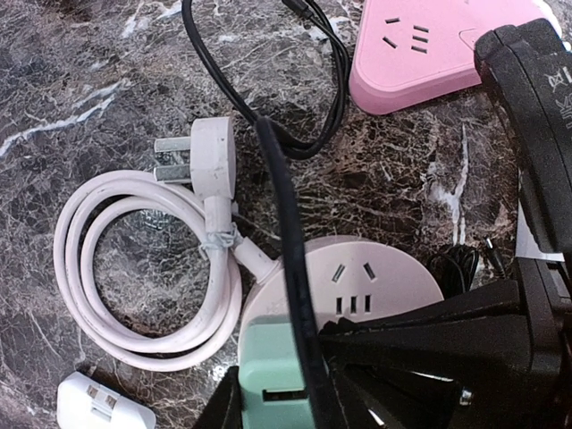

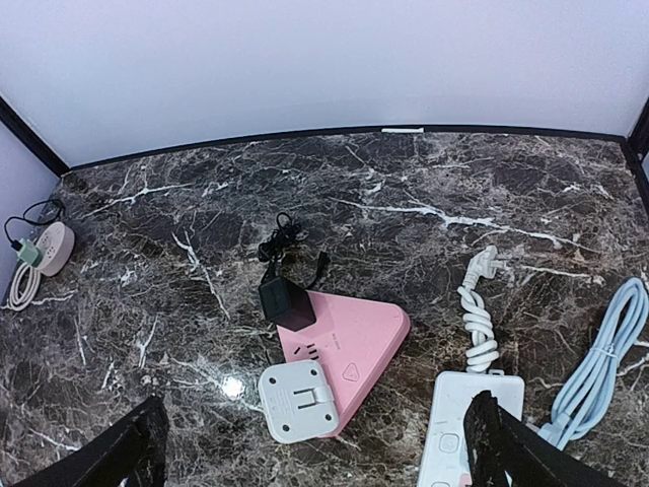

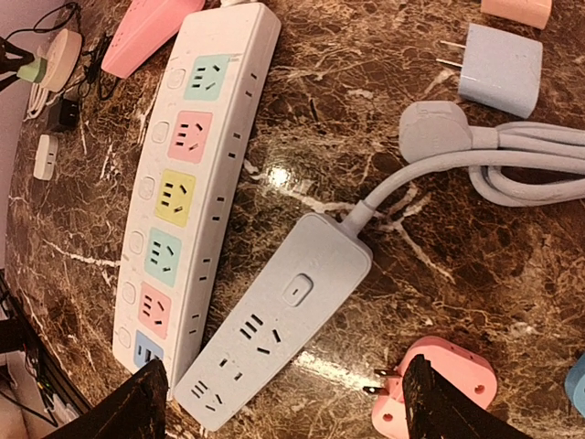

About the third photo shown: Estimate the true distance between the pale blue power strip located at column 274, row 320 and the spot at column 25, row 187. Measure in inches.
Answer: 21.3 in
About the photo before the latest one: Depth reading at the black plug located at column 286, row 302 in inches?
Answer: 10.9 in
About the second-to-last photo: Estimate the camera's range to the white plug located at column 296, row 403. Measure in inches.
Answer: 10.0 in
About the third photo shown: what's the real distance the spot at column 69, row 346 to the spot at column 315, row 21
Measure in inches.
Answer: 18.3 in
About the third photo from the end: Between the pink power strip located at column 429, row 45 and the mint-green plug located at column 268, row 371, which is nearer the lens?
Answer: The mint-green plug
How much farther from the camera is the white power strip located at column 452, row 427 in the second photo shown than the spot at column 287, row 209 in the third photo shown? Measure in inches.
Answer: 1.8 in
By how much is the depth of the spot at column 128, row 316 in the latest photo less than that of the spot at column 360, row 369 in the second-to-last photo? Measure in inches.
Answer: 2.1 in
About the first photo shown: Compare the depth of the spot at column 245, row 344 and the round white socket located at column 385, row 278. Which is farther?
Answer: The round white socket located at column 385, row 278
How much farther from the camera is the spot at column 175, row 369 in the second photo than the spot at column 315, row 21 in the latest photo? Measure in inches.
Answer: 6.7 in
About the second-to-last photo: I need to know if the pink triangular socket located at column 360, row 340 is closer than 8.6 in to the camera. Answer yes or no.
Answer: No
